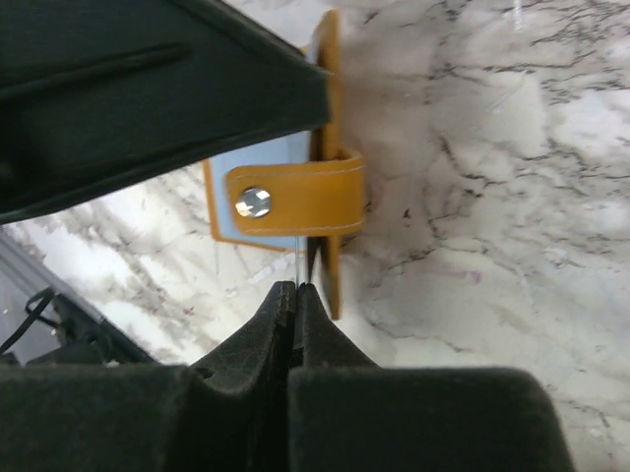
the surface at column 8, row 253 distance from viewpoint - 0.54 m
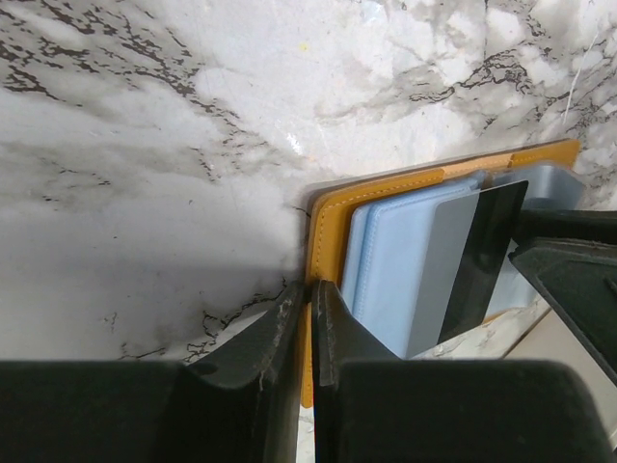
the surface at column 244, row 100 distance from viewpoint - 0.11 m
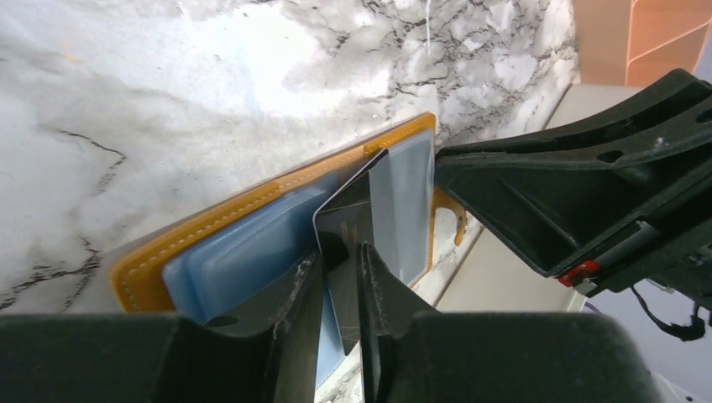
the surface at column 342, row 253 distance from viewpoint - 0.15 m
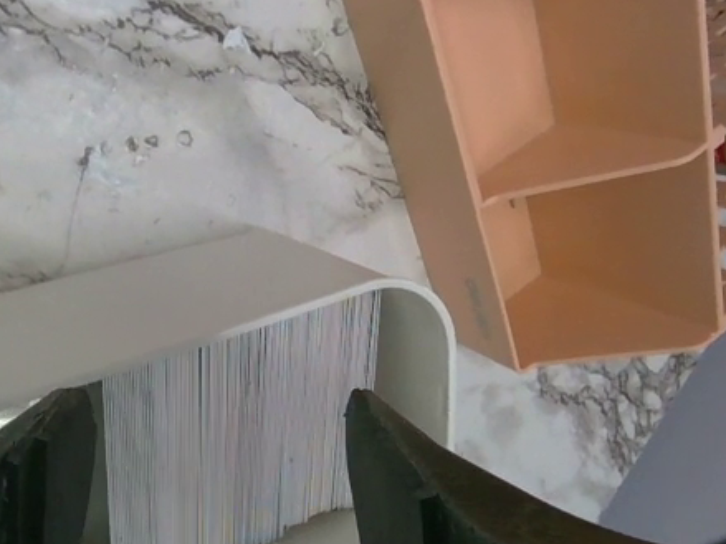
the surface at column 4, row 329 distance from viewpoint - 0.18 m
